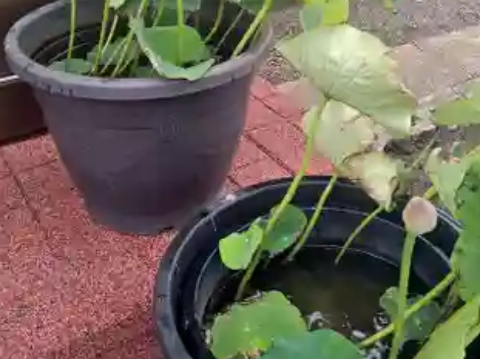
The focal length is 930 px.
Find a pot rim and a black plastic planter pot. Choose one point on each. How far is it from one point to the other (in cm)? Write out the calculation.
Pot rim: pixel (124, 87), depth ~ 150.2 cm
Black plastic planter pot: pixel (138, 120), depth ~ 155.3 cm
Gap in the image plane ~ 5.8 cm
Depth gap = 155.3 - 150.2 = 5.1 cm
Distance = sqrt(gap in the image plane**2 + depth gap**2) = sqrt(5.8**2 + 5.1**2) = 7.7 cm
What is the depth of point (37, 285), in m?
1.617
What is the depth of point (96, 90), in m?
1.501
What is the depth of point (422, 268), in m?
1.338
